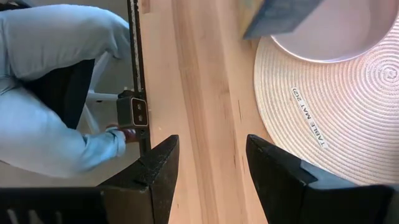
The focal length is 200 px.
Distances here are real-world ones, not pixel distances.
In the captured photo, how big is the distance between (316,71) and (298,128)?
9.1 cm

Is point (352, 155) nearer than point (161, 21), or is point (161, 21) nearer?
point (352, 155)

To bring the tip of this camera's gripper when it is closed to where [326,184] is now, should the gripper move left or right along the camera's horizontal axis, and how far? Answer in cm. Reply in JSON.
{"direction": "right", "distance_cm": 2.6}

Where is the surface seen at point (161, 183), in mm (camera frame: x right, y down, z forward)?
(-13, 25, 71)

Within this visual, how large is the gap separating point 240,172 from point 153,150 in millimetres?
250

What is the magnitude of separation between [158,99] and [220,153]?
0.136 meters

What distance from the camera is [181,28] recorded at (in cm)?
35.1

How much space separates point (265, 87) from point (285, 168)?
262 mm

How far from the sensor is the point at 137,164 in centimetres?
7.4

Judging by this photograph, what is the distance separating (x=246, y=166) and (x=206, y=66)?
6.73 inches

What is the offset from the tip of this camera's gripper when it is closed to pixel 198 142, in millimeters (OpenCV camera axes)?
(-11, 28, 216)

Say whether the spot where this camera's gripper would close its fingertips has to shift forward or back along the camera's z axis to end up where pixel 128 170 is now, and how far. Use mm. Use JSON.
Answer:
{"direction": "back", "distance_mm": 42}

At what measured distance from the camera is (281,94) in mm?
309

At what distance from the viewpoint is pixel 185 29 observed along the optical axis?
1.146 ft

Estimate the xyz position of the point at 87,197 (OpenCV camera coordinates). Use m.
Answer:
(-0.019, 0.015, 0.035)

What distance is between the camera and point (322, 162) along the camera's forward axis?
0.290 metres

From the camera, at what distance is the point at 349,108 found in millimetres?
291

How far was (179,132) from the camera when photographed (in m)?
0.332

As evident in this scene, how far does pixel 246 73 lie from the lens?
32.2 centimetres

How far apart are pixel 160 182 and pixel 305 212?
0.046 metres

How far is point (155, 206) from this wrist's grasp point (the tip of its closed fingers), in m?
0.052

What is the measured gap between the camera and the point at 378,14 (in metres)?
0.293

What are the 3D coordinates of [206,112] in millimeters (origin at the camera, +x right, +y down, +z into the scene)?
(13, 0, 327)
